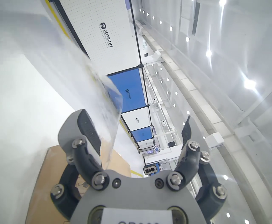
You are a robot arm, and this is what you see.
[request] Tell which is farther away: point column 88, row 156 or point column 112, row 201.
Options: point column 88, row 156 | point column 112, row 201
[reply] point column 88, row 156
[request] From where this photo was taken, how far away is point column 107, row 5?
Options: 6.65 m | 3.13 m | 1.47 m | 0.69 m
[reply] 1.47 m
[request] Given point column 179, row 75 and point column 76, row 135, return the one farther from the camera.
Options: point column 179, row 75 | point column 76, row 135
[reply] point column 179, row 75
